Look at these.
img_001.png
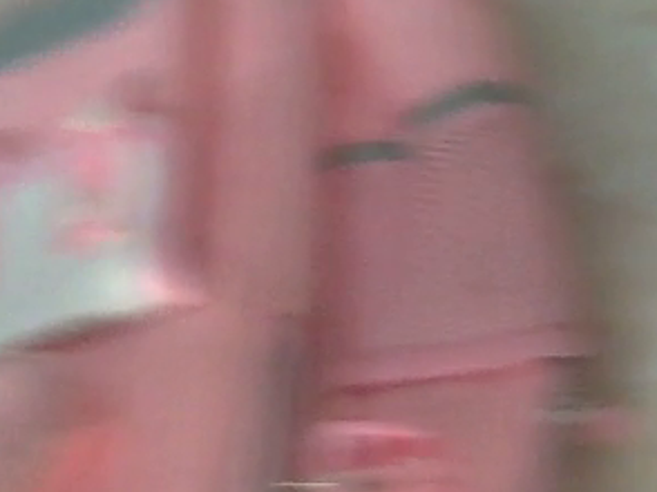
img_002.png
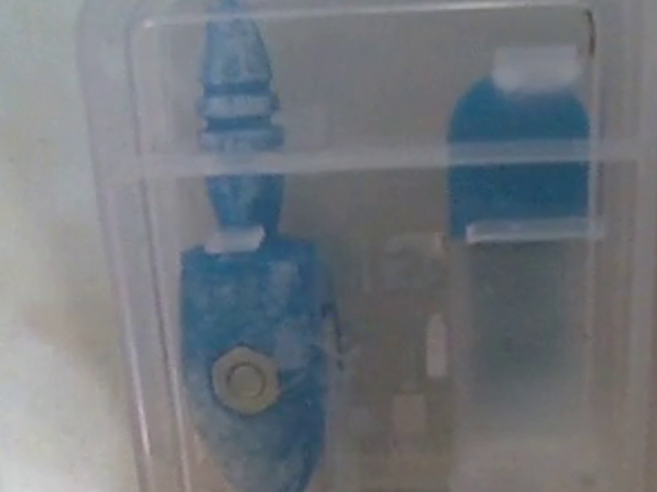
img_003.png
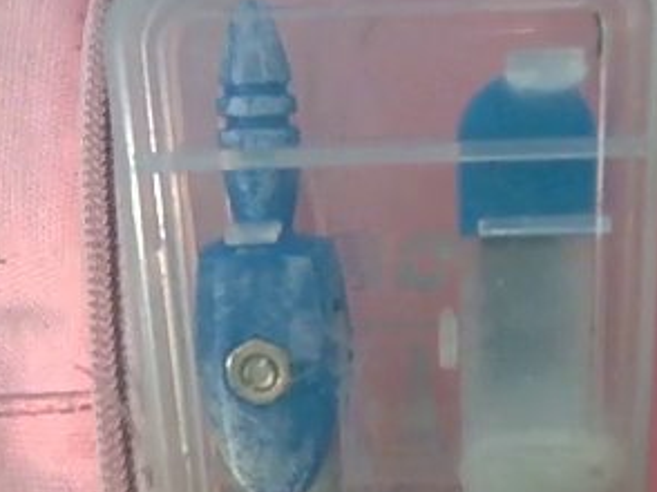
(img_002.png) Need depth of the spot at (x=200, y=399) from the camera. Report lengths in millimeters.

~73mm

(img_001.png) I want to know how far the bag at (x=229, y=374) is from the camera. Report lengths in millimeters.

~236mm

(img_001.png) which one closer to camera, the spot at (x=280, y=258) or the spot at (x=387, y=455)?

The spot at (x=387, y=455)

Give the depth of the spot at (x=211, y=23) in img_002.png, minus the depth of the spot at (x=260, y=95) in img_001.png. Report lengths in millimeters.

-203mm

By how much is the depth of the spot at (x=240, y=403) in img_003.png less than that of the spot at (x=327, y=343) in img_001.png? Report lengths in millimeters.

160mm

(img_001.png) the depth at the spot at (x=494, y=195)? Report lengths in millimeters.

~265mm

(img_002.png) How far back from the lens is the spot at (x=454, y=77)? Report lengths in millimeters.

~73mm

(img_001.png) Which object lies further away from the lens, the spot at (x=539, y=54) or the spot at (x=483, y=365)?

The spot at (x=539, y=54)

